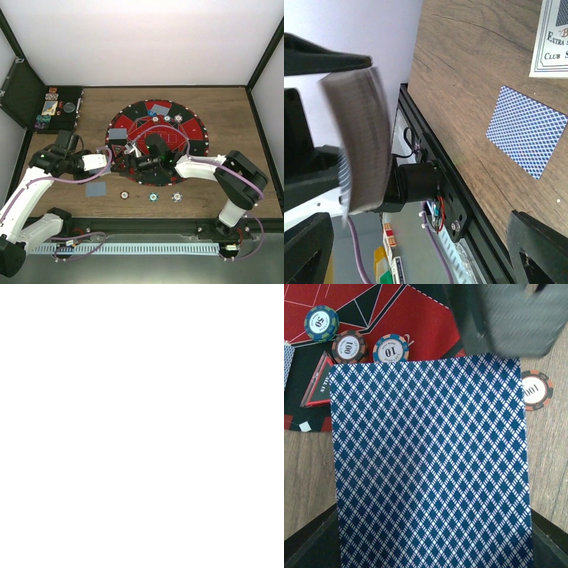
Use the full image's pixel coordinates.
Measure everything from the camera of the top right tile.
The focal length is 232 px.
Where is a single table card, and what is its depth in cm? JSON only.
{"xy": [526, 130], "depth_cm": 21.6}
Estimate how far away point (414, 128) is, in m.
0.518
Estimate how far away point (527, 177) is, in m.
0.218
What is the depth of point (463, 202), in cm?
31.5
